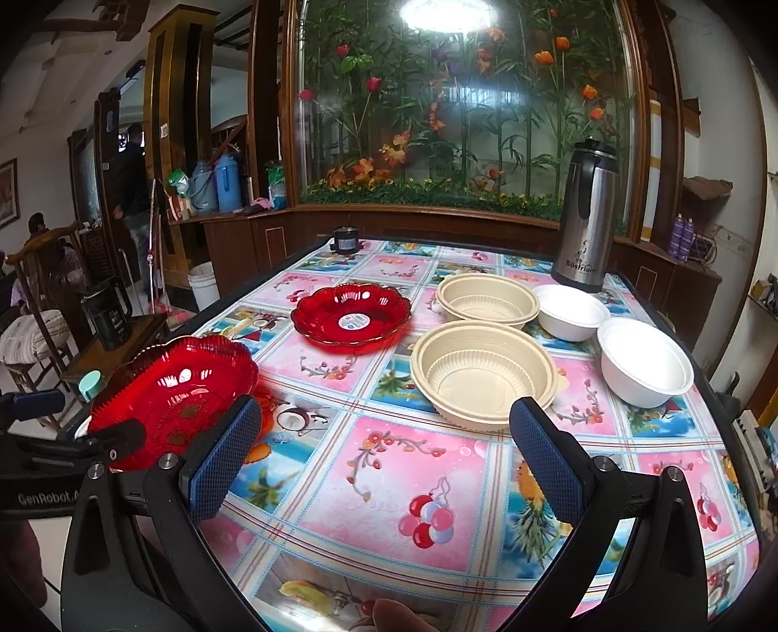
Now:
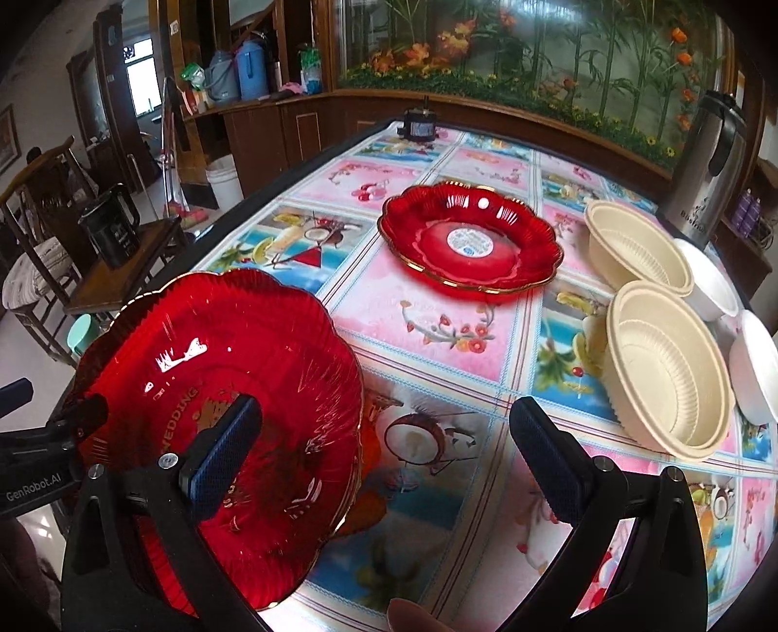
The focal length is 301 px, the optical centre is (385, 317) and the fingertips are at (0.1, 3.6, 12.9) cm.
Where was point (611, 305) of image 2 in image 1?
[419, 342]
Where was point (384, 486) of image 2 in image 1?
[272, 440]
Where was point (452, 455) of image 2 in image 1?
[312, 427]
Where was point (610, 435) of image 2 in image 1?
[430, 422]
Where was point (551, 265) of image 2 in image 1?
[397, 326]
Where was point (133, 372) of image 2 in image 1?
[137, 400]
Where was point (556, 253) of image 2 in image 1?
[406, 318]
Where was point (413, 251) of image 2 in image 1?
[309, 327]
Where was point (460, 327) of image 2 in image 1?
[332, 367]
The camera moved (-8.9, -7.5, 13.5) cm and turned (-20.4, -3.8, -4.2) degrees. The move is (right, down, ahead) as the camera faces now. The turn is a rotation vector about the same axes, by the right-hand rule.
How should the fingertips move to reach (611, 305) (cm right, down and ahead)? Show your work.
Same point in image 1: (419, 342)
Lens distortion: too large to triangulate
Depth ≈ 15.8 cm
Right of the camera ≈ 15.0 cm
Down from the camera ≈ -0.8 cm
From the fingertips = (right, down, depth) − fingertips = (15.0, -0.8, 15.8) − (0.1, 3.6, 12.9) = (14.9, -4.4, 2.9) cm
Between the fingers? no
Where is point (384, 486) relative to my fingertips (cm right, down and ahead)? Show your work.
Same point in image 1: (272, 440)
Lens distortion: large, but it mostly cancels out here
Without the rotation = (272, 440) rotated by (20.4, 3.8, 4.2) degrees = (297, 318)
Disparity in y = 318 − 486 = -168 px
Pixels from centre = 318 − 317 = 1 px
Depth = (focal length × move down − pixels from centre × move ahead) ÷ disparity = (301 × (-7.5) − 1 × 13.5) ÷ (-168) = (-2257.5 − 13.5) ÷ (-168) = -2271 ÷ (-168) = 13.5 cm
Right of the camera ≈ 0.0 cm
Down from the camera ≈ 8.5 cm
From the fingertips = (right, down, depth) − fingertips = (0.0, 8.5, 13.5) − (0.1, 3.6, 12.9) = (-0.1, 4.9, 0.6) cm
Between the fingers? no
